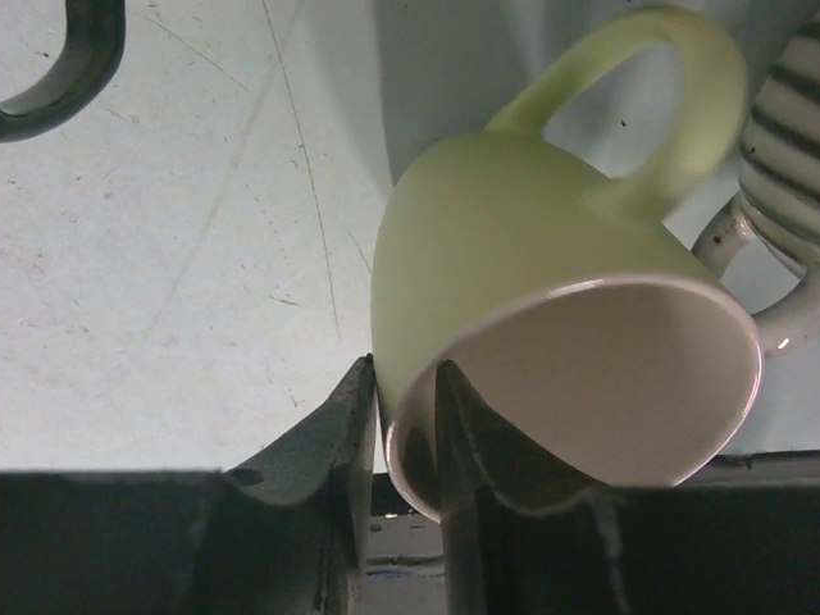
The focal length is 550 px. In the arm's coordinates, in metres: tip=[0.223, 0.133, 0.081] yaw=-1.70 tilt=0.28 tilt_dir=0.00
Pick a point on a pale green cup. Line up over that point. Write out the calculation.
Pale green cup: at (541, 285)
Going straight down, the gripper lands at: (406, 370)
Gap right in the image ≈ 0.026 m
Gap up in the image ≈ 0.045 m
Image right, in the arm's axes = (cos(yaw), sin(yaw)) = (cos(-1.70), sin(-1.70)) = (-0.129, -0.992)
Image up, in the arm's axes = (-sin(yaw), cos(yaw)) = (0.992, -0.129)
Move = gap right * image right + gap up * image up = 0.026 * (-0.129, -0.992) + 0.045 * (0.992, -0.129) = (0.041, -0.032) m
Target = tip + move = (0.223, 0.133) + (0.041, -0.032) = (0.264, 0.101) m
Length of the move = sqrt(0.041^2 + (-0.032)^2) = 0.052 m
Lined up already (within 0.02 m)? 0.052 >= 0.02, so no
